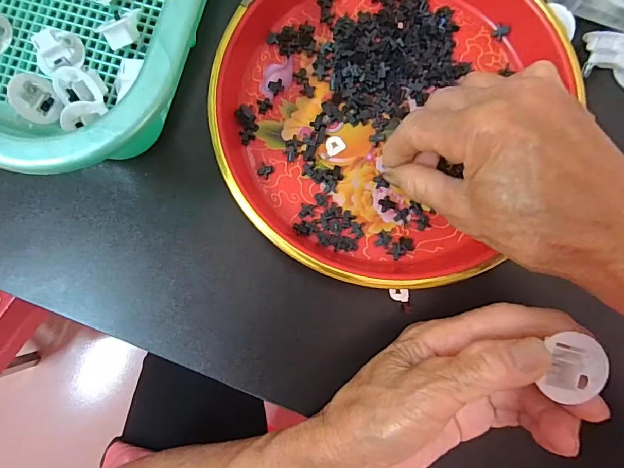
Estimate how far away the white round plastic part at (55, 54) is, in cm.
27.0
